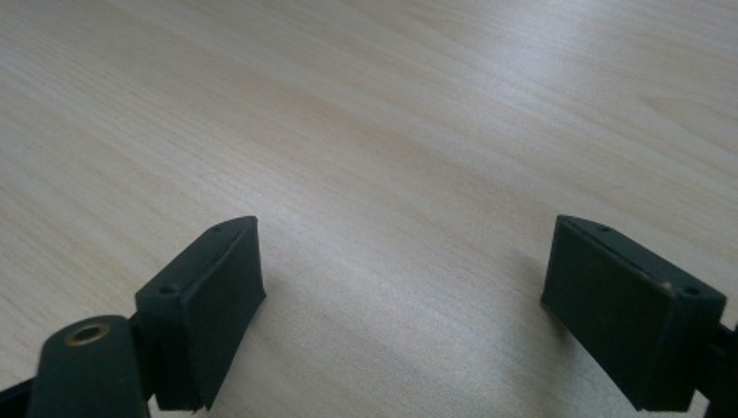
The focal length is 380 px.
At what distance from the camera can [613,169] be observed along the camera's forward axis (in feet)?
0.41

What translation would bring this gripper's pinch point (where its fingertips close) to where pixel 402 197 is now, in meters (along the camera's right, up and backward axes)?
(0.002, 0.010, -0.006)

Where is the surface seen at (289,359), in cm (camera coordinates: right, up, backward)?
(-2.0, -3.8, -9.6)

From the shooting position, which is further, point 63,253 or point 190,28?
point 190,28

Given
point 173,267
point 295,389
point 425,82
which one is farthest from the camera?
point 425,82

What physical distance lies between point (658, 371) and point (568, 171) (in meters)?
0.08

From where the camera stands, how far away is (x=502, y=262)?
0.355 ft

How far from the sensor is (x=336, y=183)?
0.399ft

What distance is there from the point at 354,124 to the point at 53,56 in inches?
5.09

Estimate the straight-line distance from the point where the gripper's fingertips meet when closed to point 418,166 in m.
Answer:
0.03

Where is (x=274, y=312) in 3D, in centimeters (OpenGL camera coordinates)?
(-2.5, -2.8, -10.1)

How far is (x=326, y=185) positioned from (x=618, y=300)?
8.3cm

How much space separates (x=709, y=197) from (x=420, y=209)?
0.09 m

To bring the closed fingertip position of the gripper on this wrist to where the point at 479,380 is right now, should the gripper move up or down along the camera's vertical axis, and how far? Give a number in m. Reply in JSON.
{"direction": "down", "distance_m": 0.036}

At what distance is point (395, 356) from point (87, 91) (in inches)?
5.83

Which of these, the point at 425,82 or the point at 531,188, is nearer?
the point at 531,188

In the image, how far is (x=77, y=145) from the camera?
0.427 ft

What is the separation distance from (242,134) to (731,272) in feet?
0.51

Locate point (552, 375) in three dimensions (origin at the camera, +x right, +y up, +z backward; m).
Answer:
(0.046, -0.041, -0.093)

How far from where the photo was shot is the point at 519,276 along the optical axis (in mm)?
106

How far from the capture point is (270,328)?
0.10 meters

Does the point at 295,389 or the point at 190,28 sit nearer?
the point at 295,389

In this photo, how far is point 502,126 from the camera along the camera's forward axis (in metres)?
0.13

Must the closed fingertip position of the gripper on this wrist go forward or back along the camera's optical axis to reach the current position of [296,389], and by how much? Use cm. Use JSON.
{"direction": "back", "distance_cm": 2.0}

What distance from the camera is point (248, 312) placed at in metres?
0.09

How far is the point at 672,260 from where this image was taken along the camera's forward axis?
0.355 feet

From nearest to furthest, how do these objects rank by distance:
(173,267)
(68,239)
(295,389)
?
(173,267) → (295,389) → (68,239)
